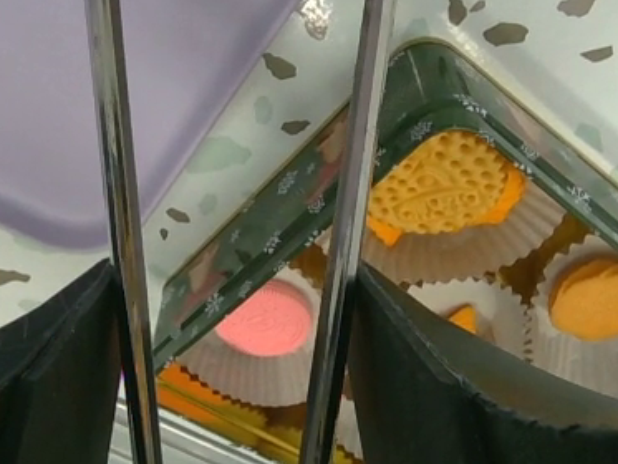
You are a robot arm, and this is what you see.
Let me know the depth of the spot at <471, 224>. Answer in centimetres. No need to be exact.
Roughly 25cm.
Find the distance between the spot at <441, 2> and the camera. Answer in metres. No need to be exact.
Maybe 0.21m.
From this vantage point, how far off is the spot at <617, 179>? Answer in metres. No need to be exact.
0.26m.
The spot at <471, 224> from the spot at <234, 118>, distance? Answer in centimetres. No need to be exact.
Straight line: 9cm.
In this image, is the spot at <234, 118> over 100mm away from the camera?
yes
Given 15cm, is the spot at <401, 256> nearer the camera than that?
no
